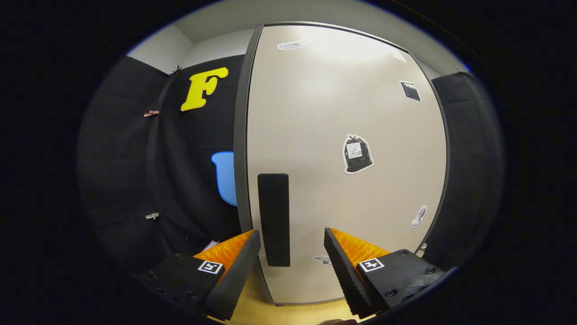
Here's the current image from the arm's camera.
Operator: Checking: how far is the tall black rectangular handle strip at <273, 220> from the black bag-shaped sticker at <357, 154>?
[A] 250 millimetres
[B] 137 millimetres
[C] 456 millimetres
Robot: B
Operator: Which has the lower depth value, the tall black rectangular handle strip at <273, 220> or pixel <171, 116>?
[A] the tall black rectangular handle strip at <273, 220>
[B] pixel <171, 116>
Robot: A
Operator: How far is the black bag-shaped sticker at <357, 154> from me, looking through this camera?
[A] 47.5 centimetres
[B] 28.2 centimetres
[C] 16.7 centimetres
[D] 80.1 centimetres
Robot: C
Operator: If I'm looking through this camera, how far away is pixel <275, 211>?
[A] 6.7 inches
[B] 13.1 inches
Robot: A
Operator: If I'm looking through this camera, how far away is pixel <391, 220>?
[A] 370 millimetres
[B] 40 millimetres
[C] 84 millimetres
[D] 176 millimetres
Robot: D
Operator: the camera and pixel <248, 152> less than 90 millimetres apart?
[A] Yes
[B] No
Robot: B
